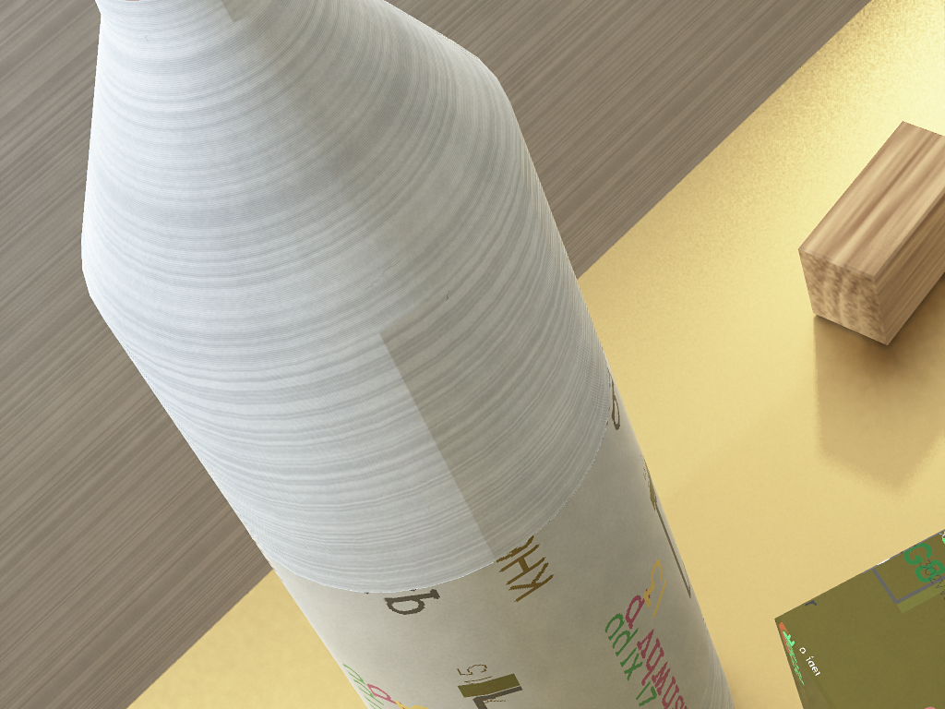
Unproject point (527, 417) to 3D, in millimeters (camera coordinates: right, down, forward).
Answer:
(11, 12, 386)

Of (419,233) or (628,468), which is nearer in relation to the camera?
(419,233)

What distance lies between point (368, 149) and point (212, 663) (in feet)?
0.98

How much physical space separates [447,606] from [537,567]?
0.068ft

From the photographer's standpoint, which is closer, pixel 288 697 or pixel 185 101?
pixel 185 101

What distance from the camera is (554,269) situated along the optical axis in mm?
385

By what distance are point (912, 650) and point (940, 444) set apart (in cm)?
21.1

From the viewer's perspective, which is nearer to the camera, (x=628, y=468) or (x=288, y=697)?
(x=628, y=468)

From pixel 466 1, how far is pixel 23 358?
0.856 feet

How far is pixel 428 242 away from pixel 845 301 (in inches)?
10.96

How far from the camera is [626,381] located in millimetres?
623

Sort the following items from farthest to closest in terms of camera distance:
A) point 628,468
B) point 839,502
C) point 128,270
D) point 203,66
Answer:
point 839,502 → point 628,468 → point 128,270 → point 203,66

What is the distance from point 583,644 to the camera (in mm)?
442

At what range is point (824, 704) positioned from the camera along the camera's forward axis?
380mm

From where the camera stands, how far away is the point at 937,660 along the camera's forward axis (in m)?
0.37

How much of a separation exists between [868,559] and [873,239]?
9.6cm

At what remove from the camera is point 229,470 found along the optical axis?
387 millimetres

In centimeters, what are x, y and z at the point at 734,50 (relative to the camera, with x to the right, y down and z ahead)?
(14.1, -16.4, 106.6)

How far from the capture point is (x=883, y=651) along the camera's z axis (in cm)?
37.6

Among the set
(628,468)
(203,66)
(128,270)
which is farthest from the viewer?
(628,468)

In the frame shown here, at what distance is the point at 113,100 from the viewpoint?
0.34m

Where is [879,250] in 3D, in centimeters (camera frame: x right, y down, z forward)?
(12.0, -3.1, 58.4)

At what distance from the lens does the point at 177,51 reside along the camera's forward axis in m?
0.33
